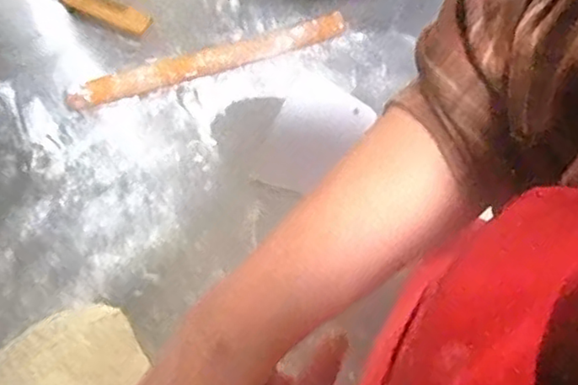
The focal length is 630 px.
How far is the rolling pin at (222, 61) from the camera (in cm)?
66.6
